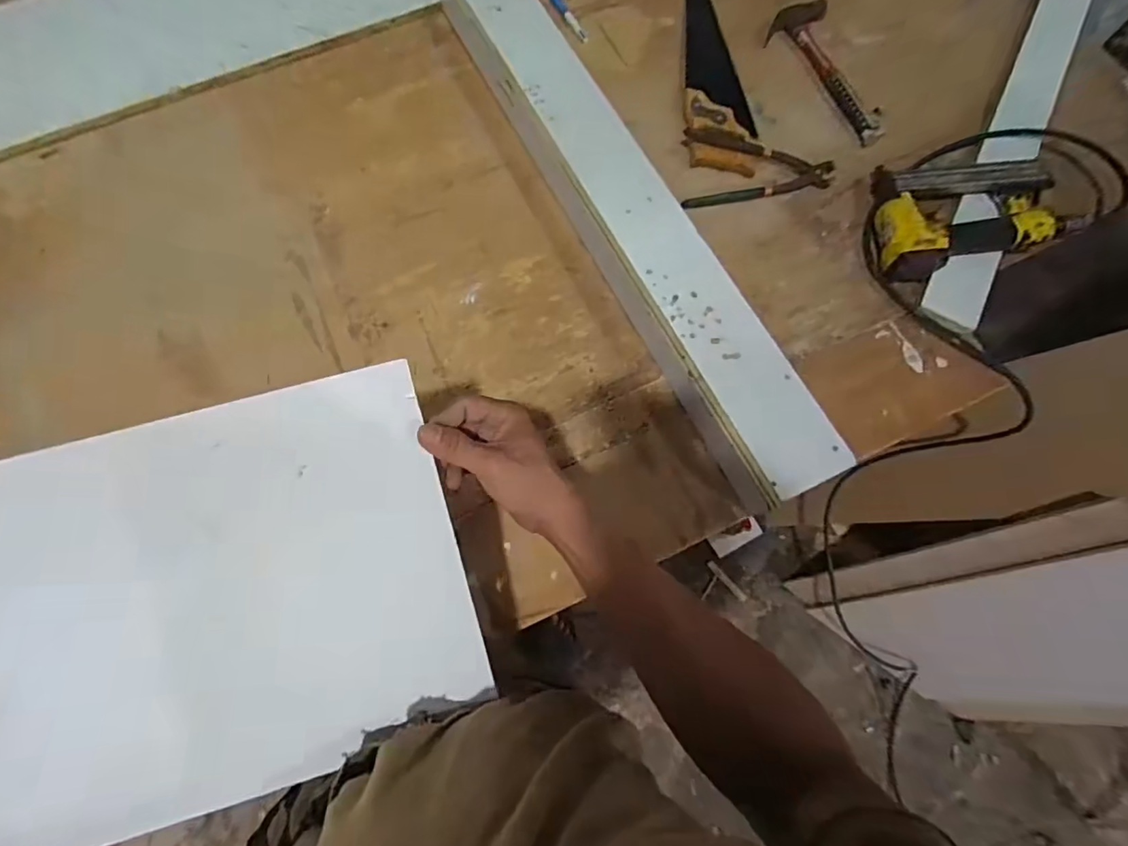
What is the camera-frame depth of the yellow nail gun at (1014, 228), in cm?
74.7
